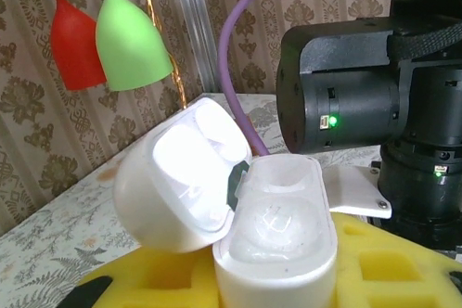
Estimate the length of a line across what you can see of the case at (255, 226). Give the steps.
Real span ~ 4.1 cm
Endpoints: (152, 134), (331, 294)
Span in the image = sqrt((331 - 152)**2 + (294 - 134)**2) = 240 px
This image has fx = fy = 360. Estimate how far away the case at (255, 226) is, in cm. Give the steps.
Depth = focal length * real span / span in the image = 360 * 4.1 / 240 = 6.1 cm
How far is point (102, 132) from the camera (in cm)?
66.7
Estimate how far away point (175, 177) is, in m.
0.061
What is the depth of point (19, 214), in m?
0.539
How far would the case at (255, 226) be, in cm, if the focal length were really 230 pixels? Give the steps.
Depth = focal length * real span / span in the image = 230 * 4.1 / 240 = 3.9 cm
